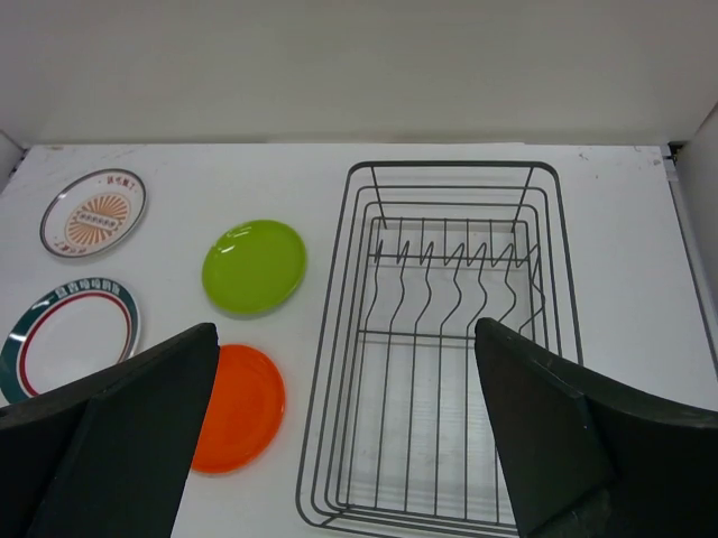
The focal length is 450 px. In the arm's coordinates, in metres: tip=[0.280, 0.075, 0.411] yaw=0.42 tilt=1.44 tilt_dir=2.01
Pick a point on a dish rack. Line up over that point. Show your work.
Dish rack: at (449, 426)
Spot straight below the gripper: (407, 482)
Gap right in the picture: about 0.050 m
Gap up in the picture: about 0.055 m
Picture right, in the arm's axes = (cos(yaw), sin(yaw)) = (cos(0.42), sin(0.42)) = (0.913, 0.408)
Picture up, in the arm's axes = (-sin(yaw), cos(yaw)) = (-0.408, 0.913)
Move = gap right * picture right + gap up * picture up = 0.050 * (0.913, 0.408) + 0.055 * (-0.408, 0.913) = (0.023, 0.071) m
New position = tip + move = (0.280, 0.075) + (0.023, 0.071) = (0.303, 0.146) m
Distance to move = sqrt(0.023^2 + 0.071^2) = 0.075 m
Already lined up (within 0.02 m)? 0.075 >= 0.02, so no
